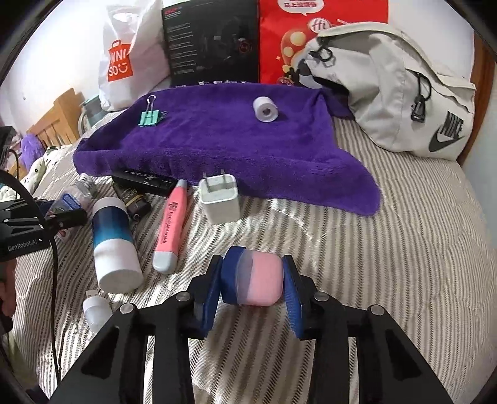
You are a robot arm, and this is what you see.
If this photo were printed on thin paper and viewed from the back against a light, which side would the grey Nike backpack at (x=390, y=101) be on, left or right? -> Left
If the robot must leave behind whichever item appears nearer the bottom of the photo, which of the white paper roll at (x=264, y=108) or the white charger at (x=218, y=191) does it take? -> The white paper roll
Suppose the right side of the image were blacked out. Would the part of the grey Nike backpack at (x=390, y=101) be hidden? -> Yes
